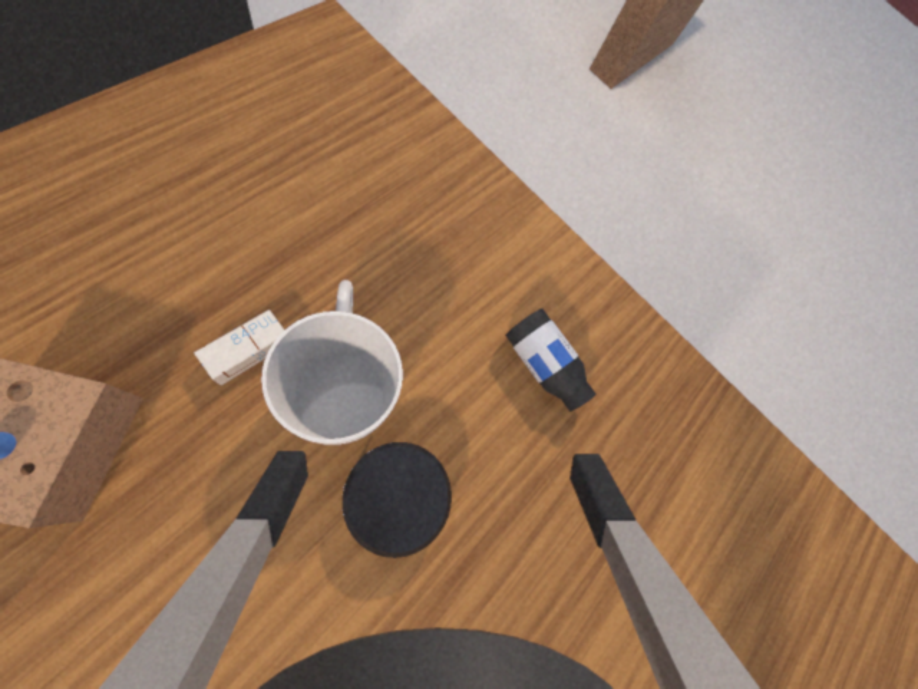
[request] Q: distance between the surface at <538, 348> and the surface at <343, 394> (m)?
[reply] Approximately 0.179 m.
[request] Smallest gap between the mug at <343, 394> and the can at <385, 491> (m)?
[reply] Approximately 0.012 m.
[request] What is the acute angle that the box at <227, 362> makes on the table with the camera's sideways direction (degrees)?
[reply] Approximately 39°.
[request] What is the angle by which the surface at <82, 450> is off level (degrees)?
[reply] Approximately 90°.
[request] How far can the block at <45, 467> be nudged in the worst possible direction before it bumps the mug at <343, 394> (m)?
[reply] Approximately 0.107 m.
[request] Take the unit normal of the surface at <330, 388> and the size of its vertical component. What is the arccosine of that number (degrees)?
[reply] Approximately 0°.
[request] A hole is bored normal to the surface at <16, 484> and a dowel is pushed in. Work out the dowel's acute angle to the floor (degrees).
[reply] Approximately 90°.
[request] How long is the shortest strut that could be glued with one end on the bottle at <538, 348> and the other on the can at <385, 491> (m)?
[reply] Approximately 0.121 m.
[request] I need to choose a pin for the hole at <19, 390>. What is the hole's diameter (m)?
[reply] Approximately 0.014 m.
